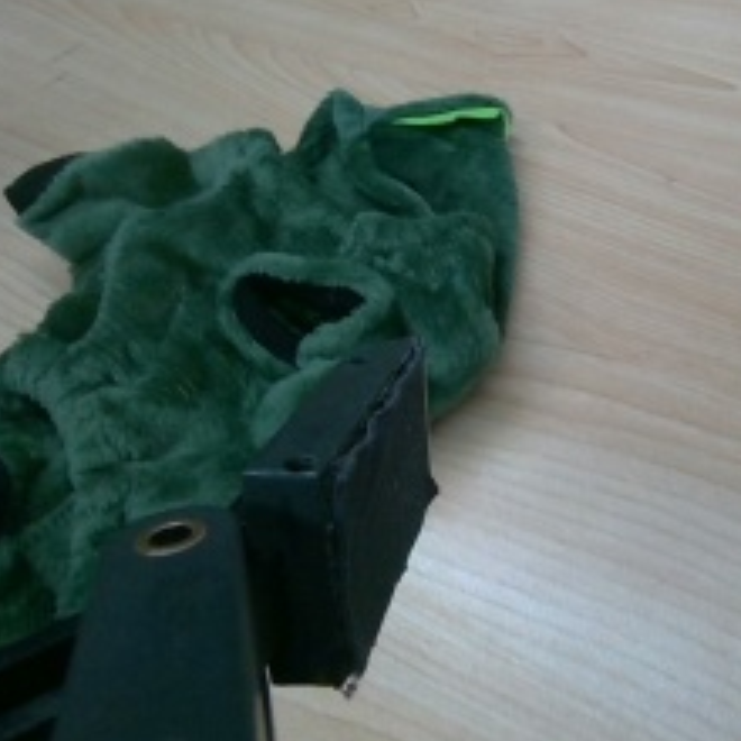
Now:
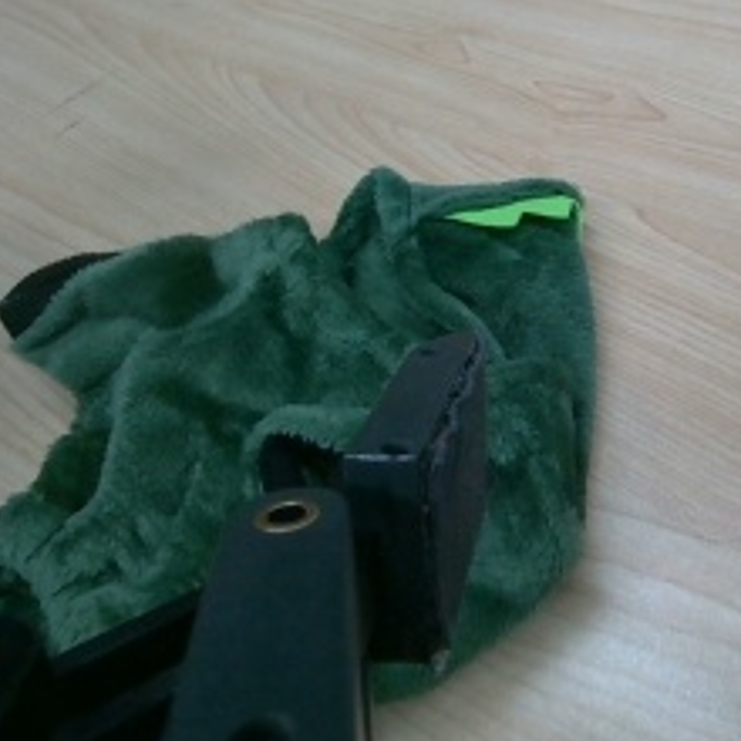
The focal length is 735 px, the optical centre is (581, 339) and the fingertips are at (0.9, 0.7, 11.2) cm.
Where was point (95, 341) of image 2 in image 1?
[91, 217]
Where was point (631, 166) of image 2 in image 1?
[555, 93]
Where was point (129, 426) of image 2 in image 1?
[122, 273]
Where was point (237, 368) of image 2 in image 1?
[213, 238]
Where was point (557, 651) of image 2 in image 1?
[484, 443]
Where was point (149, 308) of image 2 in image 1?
[137, 191]
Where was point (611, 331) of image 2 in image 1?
[533, 214]
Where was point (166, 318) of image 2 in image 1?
[152, 200]
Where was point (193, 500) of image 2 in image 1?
[177, 328]
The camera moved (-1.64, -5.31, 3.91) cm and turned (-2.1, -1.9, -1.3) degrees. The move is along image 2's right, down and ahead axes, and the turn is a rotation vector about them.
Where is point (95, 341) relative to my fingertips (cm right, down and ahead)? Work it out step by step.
Match in image 1: (91, 217)
Lens distortion: small
With the camera's turn undone = (91, 217) rotated by (2.1, 1.9, 1.3) degrees = (125, 181)
Disparity in y = 181 − 341 = -160 px
Pixels from centre = 181 − 339 = -158 px
Depth = (focal length × move down − pixels from centre × move ahead) ÷ disparity = (735 × (-5.31) − (-158) × 3.91) ÷ (-160) = (-3902.85 − (-617.78)) ÷ (-160) = -3285.07 ÷ (-160) = 20.5 cm
Right of the camera ≈ -13.7 cm
Down from the camera ≈ 0.1 cm
Offset = (right, down, depth) − fingertips = (-13.7, 0.1, 20.5) − (0.9, 0.7, 11.2) = (-14.6, -0.6, 9.3) cm
Would closing now pinch that exact spot? no
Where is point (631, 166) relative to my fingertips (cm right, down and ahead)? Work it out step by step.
Match in image 1: (555, 93)
Lens distortion: small
With the camera's turn undone = (555, 93) rotated by (2.1, 1.9, 1.3) degrees = (585, 63)
Disparity in y = 63 − 166 = -103 px
Pixels from centre = 63 − 339 = -276 px
Depth = (focal length × move down − pixels from centre × move ahead) ÷ disparity = (735 × (-5.31) − (-276) × 3.91) ÷ (-103) = (-3902.85 − (-1079.16)) ÷ (-103) = -2823.69 ÷ (-103) = 27.4 cm
Right of the camera = (x − centre x) × depth ÷ focal length = (631 − 581) × 27.4 ÷ 735 = 1.9 cm
Down from the camera = (y − centre y) × depth ÷ focal length = (166 − 339) × 27.4 ÷ 735 = -6.4 cm
Offset = (right, down, depth) − fingertips = (1.9, -6.4, 27.4) − (0.9, 0.7, 11.2) = (1.0, -7.1, 16.2) cm
Would closing now pinch that exact spot? no
